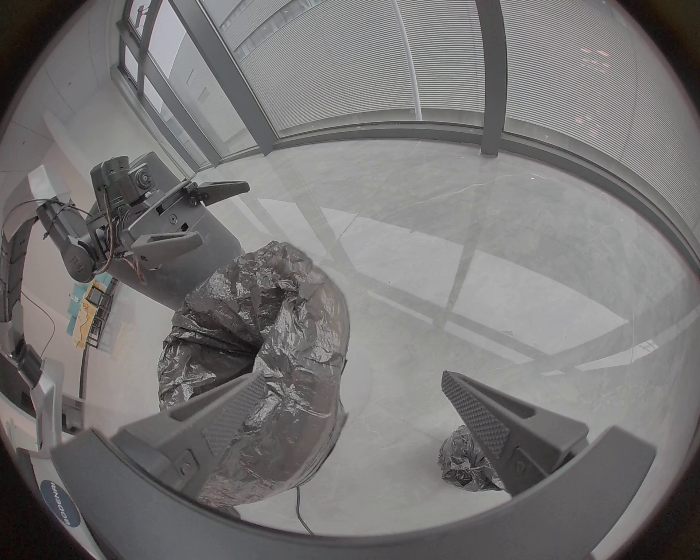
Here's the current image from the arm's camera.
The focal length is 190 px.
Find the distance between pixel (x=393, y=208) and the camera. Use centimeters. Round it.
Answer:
51 centimeters
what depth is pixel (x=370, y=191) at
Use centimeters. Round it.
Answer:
58 centimeters
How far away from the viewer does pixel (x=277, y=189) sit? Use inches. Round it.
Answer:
32 inches
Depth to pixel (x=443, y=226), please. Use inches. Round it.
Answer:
17 inches
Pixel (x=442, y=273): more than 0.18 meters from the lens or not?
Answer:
Yes
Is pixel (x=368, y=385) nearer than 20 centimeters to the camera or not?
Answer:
No
